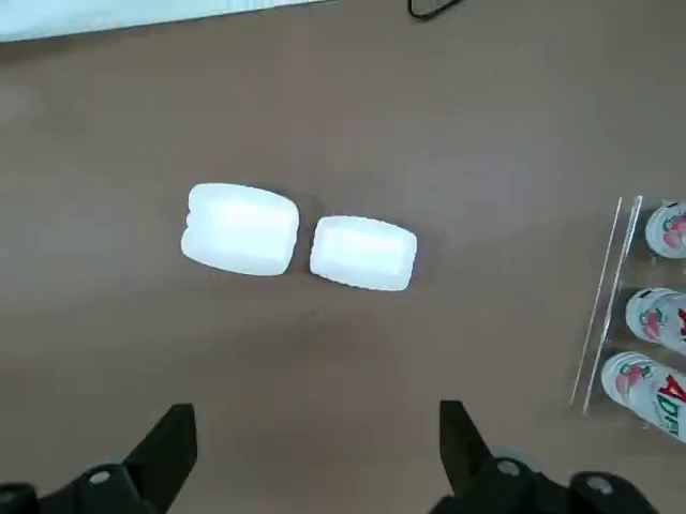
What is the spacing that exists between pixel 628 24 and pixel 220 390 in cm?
72.1

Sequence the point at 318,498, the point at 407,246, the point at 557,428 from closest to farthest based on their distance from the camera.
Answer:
the point at 407,246 → the point at 557,428 → the point at 318,498

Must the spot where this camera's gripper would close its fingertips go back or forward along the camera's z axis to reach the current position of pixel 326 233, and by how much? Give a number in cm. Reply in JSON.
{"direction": "forward", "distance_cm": 36.8}

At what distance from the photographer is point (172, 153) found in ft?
1.893

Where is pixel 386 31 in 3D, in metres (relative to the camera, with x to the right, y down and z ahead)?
(0.055, -0.298, 0.540)

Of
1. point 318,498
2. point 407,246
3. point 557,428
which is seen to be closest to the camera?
point 407,246

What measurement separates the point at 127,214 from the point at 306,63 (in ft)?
1.075

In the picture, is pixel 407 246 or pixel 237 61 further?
pixel 237 61

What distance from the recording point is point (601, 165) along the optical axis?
52.6 cm

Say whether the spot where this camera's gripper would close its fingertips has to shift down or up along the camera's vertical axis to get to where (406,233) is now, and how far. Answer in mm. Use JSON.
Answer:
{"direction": "up", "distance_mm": 85}

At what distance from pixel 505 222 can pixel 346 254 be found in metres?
0.213

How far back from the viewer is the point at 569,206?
533 mm

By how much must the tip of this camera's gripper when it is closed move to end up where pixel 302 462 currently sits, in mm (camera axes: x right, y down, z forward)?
(-51, 236, 433)

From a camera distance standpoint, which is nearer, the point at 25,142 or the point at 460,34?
the point at 460,34

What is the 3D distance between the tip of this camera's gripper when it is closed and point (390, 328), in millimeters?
419

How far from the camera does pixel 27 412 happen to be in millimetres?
621

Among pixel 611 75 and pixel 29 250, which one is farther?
pixel 29 250

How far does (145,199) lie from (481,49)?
1.633ft

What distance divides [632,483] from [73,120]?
3.007ft

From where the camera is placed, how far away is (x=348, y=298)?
1.868 ft

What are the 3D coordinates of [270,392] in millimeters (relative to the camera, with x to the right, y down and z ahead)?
(-105, 190, 587)

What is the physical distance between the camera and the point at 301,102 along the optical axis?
556 millimetres

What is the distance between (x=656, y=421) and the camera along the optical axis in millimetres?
419

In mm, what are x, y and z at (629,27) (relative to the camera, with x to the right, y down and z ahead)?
(354, -288, 512)

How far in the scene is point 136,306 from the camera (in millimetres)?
596

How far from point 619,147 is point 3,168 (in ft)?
2.779

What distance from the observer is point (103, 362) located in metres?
0.606
